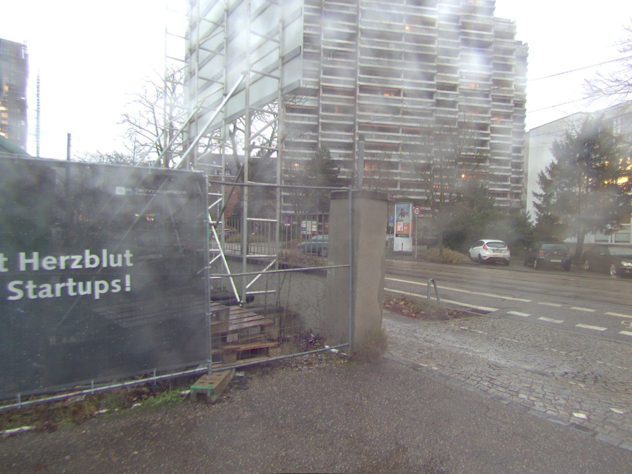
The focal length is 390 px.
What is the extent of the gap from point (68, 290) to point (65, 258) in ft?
0.81

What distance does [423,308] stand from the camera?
806 cm

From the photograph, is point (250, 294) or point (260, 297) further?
point (260, 297)

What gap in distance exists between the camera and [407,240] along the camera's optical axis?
30.1m

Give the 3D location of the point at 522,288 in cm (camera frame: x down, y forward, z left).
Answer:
(150, 1178, -620)

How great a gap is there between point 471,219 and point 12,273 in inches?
1293

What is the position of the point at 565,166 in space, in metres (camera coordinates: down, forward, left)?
(-4.16, 24.08, -15.23)

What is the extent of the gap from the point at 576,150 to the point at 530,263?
284 inches

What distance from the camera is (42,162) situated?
848 centimetres

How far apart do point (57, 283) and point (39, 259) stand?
0.22m

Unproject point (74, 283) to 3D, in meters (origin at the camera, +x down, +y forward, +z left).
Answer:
(0.36, 3.09, 1.94)

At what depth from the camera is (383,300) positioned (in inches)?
372

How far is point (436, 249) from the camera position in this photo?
25.8 metres

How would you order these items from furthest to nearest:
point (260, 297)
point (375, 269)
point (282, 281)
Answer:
1. point (375, 269)
2. point (260, 297)
3. point (282, 281)

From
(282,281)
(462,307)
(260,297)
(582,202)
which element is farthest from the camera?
(582,202)

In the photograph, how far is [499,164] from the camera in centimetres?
7195

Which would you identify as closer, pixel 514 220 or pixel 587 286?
pixel 587 286

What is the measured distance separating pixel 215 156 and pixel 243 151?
9773mm

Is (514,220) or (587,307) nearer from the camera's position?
(587,307)

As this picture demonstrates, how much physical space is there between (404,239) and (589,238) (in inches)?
660

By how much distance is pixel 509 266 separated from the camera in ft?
69.6

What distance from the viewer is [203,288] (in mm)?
7075

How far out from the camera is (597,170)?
23452mm
